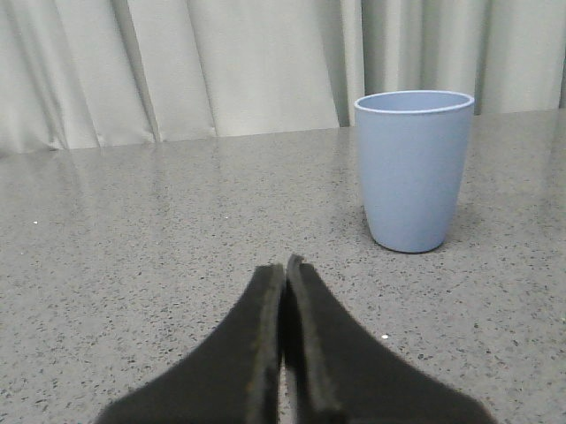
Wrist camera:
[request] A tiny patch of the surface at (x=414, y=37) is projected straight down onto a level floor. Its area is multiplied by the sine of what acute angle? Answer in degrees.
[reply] 1
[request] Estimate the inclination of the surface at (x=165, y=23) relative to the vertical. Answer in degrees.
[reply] 2
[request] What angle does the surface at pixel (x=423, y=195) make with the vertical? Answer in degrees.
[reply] 8
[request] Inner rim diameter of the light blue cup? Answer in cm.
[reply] 7.5
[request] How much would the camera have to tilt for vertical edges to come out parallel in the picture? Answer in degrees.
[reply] 24
